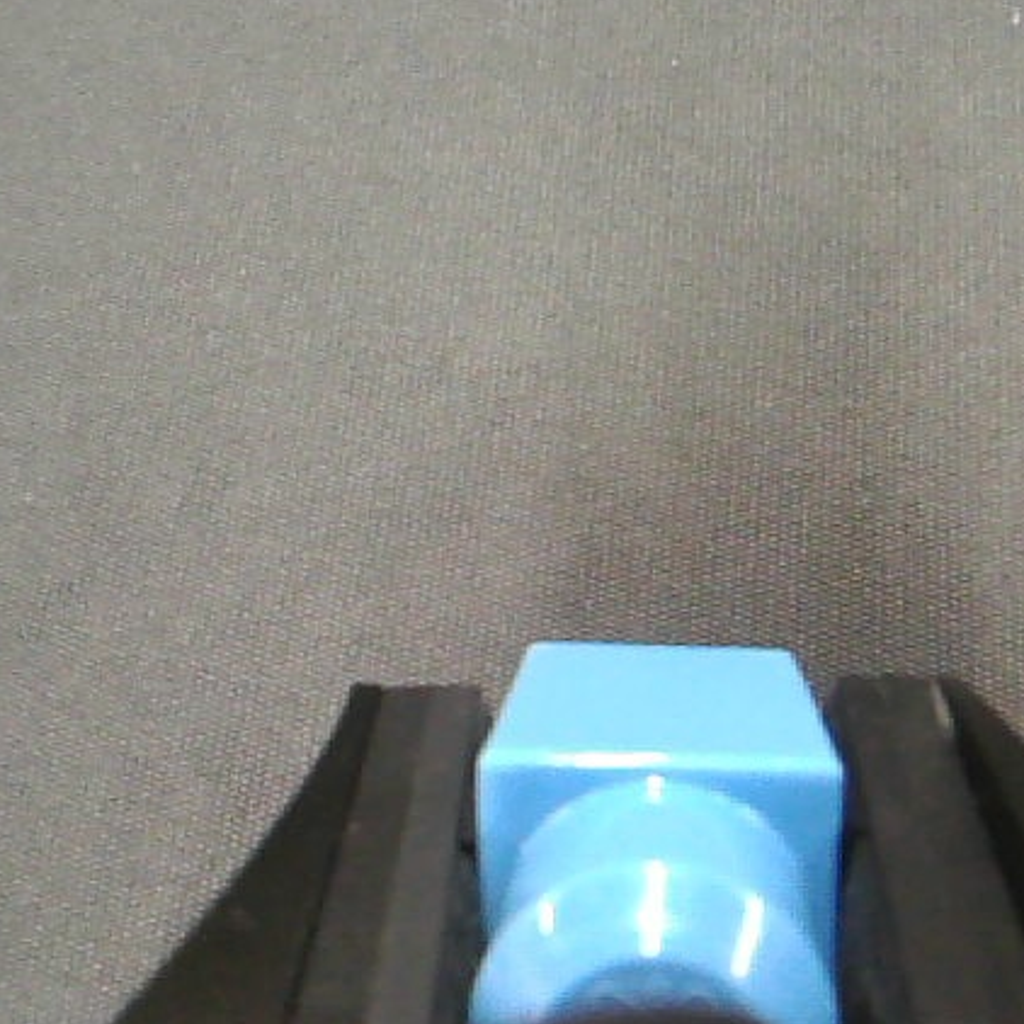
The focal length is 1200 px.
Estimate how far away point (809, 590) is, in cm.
27.6
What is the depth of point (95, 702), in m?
0.275
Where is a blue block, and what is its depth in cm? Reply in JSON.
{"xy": [656, 782], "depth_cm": 9.1}
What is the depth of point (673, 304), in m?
0.302
